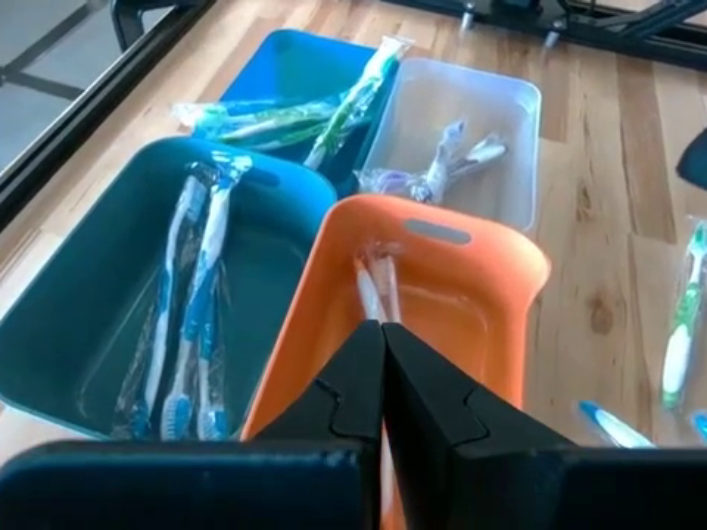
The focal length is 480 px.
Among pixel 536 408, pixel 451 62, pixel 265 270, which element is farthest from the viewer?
pixel 451 62

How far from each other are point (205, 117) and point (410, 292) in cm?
19.9

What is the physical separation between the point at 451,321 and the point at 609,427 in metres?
0.123

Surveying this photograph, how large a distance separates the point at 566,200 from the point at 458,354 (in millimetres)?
204

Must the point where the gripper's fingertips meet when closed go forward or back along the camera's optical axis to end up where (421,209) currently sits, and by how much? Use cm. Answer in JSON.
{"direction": "forward", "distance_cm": 20.9}

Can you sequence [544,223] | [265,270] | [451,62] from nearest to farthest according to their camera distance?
[265,270] → [544,223] → [451,62]

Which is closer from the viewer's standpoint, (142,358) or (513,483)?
(513,483)

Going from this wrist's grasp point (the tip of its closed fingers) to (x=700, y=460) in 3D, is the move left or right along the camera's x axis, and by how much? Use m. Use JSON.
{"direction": "right", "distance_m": 0.020}

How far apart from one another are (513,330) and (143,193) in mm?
271

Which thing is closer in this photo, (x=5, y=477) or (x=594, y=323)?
(x=5, y=477)

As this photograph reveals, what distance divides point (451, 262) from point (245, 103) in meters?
0.206

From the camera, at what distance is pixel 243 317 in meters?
0.340

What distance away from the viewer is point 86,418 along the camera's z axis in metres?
0.283

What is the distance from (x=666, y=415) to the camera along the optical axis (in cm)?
33.2

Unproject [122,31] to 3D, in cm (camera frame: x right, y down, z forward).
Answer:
(-26.7, -27.0, 54.0)

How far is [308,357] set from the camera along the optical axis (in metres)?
0.308

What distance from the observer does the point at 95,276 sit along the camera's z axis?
300 mm

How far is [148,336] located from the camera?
1.018 feet

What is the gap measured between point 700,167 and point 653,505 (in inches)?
13.50

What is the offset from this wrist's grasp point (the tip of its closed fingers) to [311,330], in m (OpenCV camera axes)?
(-0.033, 0.021, 0.191)

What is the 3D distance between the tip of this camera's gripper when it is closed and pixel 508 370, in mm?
221

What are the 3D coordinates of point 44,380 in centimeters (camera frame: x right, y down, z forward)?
(-17.9, 6.7, 26.8)

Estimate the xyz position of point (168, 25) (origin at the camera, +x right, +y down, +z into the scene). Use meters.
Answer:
(-0.210, -0.272, 0.532)

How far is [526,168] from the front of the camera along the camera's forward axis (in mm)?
400

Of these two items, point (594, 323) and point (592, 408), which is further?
point (594, 323)

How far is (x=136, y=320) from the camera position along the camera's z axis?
327 millimetres

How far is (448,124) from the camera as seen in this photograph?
471mm
